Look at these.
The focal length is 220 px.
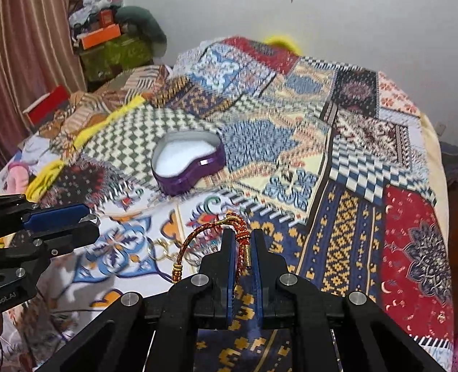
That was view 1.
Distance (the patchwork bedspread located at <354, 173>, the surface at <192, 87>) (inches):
17
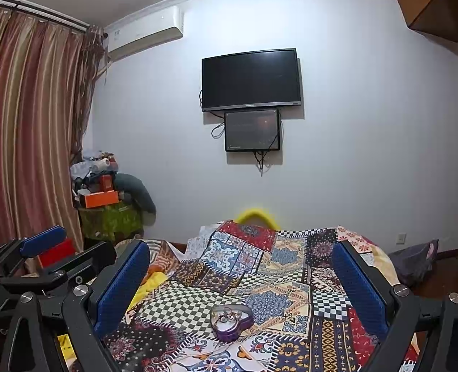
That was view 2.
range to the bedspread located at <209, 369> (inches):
11
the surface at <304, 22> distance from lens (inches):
53
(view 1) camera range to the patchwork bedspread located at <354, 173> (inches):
10
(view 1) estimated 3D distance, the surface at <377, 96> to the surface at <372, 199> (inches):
18
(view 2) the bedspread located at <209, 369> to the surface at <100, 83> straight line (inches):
102
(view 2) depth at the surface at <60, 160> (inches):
62
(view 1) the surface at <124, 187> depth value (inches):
12
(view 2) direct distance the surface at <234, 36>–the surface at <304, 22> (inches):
23
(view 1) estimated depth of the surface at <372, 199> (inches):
9
